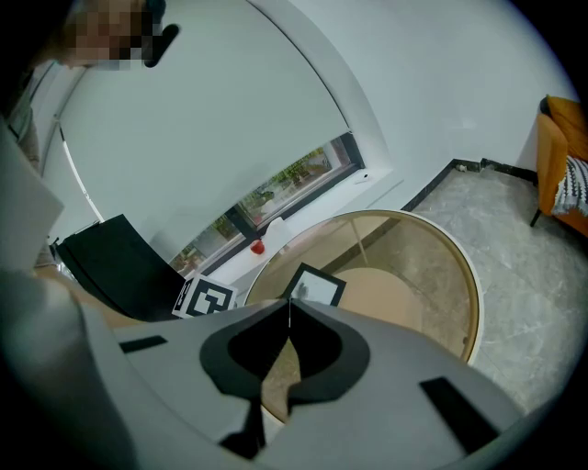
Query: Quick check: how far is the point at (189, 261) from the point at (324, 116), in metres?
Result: About 1.449 m.
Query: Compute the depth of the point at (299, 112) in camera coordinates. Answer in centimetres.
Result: About 61.0 cm.
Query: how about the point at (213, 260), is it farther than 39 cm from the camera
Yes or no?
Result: Yes.
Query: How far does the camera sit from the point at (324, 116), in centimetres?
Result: About 64.3 cm.
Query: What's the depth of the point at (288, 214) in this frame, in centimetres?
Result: About 92.0 cm.
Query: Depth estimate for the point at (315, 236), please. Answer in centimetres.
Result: About 55.7 cm.
